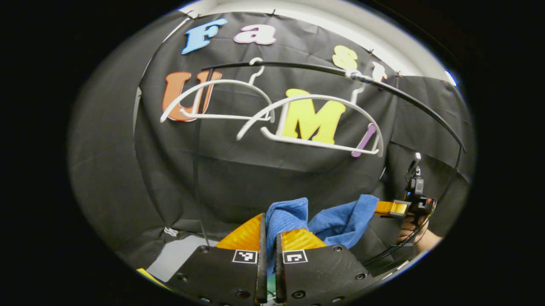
In terms of distance to the camera, between the point at (248,95) and the point at (332,195) the larger belongs to the point at (332,195).
Straight-line distance, the black cloth wall at (238,178) to the point at (332,195): 587mm.
Of the point at (282,74) and the black cloth wall at (238,178), the lower depth value goes to the point at (282,74).
In camera coordinates, the point at (294,225) has a depth of 101mm.
Between the point at (358,161) and the point at (318,94), the lens is nearest to the point at (318,94).
The point at (358,161) and the point at (294,225) sit about 777mm from each other.
The point at (183,138) sits 540mm from the camera.
Between the point at (183,138) and the point at (318,94), the distance is 685mm.
